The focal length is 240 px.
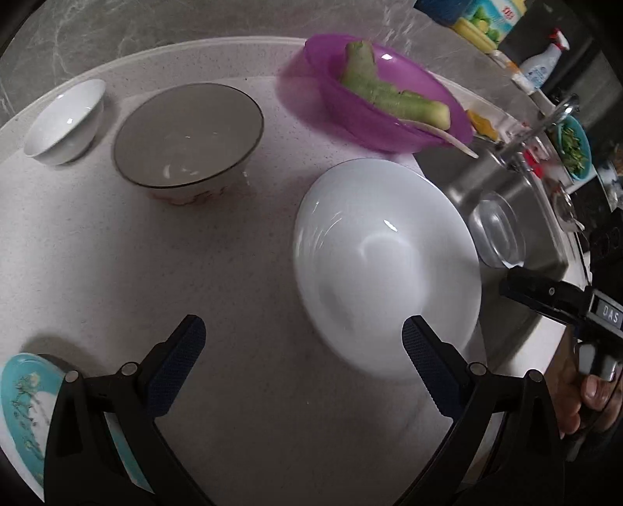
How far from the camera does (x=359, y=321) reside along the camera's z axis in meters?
0.165

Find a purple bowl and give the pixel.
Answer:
(363, 119)

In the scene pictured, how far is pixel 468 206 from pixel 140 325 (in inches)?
33.25

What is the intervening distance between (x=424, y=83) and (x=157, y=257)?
38.2 cm

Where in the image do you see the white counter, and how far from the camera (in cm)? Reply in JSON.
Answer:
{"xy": [234, 273], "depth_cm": 15.7}

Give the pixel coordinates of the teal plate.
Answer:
(20, 393)

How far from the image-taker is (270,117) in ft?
0.724

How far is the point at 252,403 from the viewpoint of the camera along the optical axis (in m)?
0.131

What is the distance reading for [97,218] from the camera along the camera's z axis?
140 mm

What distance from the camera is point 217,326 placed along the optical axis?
0.467 ft

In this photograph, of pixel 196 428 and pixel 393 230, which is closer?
pixel 196 428

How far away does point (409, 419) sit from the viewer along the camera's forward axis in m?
0.147

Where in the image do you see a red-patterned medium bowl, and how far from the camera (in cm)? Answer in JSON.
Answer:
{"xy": [187, 140], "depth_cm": 18.2}

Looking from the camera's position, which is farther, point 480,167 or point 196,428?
point 480,167

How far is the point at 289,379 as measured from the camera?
142mm

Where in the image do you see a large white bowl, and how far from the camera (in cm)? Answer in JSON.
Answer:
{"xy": [386, 265], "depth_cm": 18.6}

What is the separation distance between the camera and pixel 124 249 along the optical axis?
0.141 metres

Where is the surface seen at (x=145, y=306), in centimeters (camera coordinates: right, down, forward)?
(-10.6, 3.6, 13.4)

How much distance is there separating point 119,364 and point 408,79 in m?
0.449

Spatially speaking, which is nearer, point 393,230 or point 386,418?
point 386,418

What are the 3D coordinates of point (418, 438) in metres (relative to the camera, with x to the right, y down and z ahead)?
(0.095, 0.157, 0.142)

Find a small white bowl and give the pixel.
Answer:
(64, 121)

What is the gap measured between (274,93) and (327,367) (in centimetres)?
28.2
